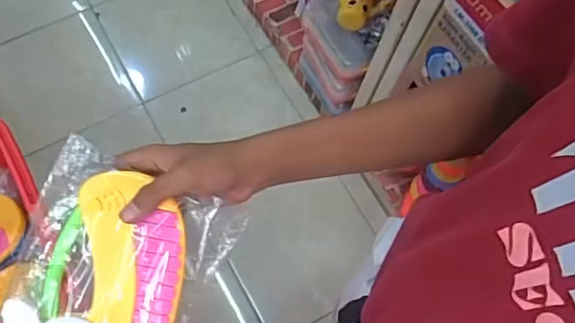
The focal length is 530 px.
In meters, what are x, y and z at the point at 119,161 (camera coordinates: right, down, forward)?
(-0.136, 0.000, 0.415)

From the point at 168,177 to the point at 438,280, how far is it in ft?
0.671

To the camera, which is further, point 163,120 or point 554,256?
point 163,120

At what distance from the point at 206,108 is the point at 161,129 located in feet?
0.475

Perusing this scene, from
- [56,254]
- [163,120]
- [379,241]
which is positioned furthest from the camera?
[163,120]

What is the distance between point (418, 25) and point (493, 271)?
795mm

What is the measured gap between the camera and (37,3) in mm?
1667

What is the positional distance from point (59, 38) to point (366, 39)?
3.016 feet

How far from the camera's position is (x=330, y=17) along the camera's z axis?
134.5 cm

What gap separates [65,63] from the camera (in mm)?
1515

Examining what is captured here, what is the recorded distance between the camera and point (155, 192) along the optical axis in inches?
15.49

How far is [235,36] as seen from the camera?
1628 millimetres

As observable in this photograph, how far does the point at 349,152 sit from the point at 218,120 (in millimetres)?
1135

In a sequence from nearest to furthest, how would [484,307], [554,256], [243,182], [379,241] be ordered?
1. [554,256]
2. [484,307]
3. [243,182]
4. [379,241]

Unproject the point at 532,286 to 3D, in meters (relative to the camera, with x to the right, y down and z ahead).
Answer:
(0.110, 0.058, 0.250)

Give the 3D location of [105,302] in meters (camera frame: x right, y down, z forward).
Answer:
(-0.141, 0.109, 0.388)

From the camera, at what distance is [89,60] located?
61.14 inches

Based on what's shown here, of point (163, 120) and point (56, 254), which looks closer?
point (56, 254)

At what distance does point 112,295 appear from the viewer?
15.38 inches

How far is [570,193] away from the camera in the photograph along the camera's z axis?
9.35 inches

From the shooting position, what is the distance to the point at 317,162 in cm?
44.9

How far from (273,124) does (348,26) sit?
38.4 cm
